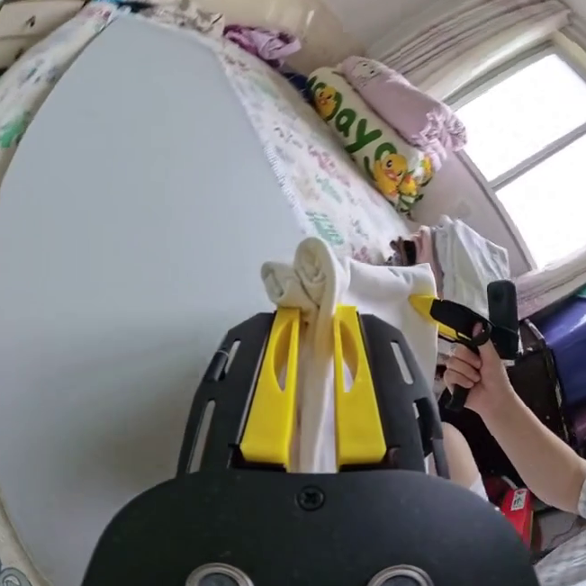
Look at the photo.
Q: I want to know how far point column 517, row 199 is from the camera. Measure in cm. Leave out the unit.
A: 132.1
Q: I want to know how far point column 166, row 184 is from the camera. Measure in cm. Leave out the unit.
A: 30.6
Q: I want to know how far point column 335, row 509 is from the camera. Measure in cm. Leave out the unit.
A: 4.1
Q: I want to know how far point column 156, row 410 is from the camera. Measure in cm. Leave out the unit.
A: 17.9
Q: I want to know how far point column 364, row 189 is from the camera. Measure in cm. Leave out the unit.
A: 106.5
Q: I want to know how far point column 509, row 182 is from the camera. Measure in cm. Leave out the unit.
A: 133.1
